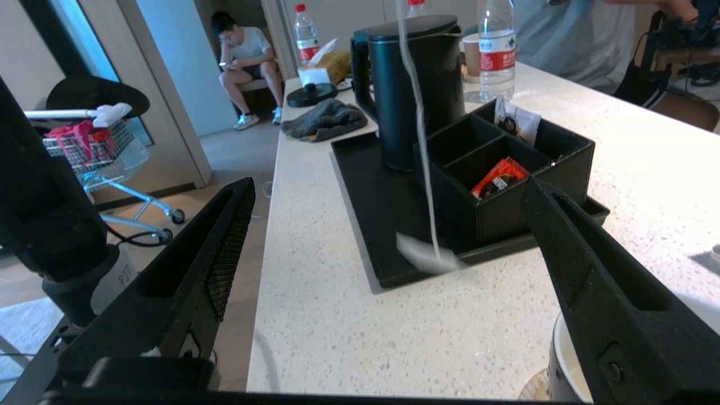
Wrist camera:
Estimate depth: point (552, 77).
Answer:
Point (552, 77) sits about 74.1cm away.
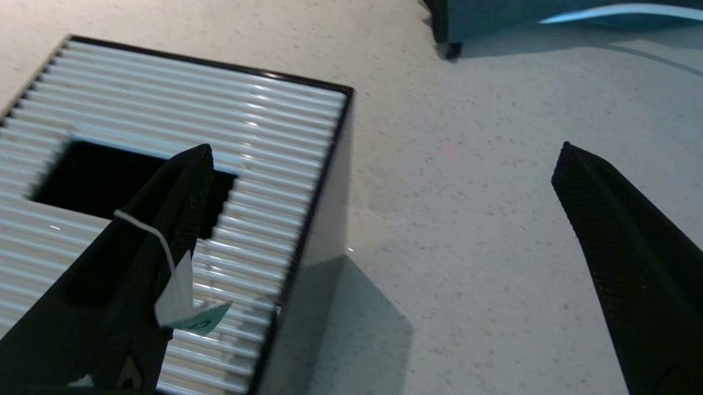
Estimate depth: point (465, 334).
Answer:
Point (465, 334) sits about 30.0cm away.
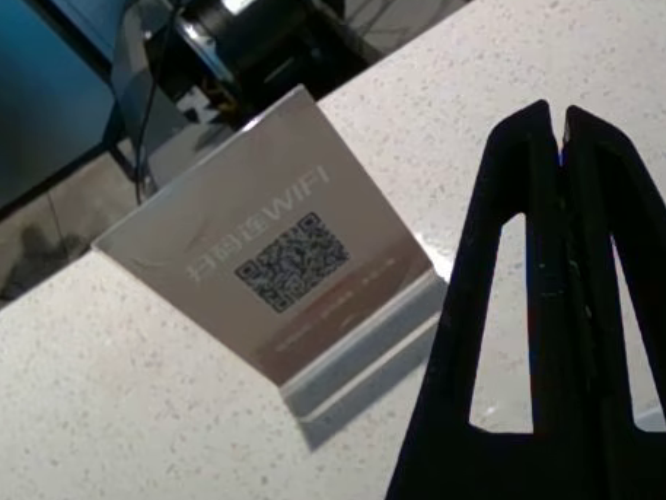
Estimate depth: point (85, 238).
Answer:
Point (85, 238) sits about 181.0cm away.
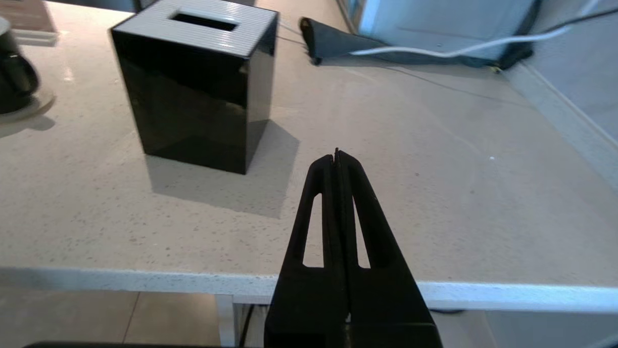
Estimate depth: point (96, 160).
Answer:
Point (96, 160) sits about 37.8cm away.
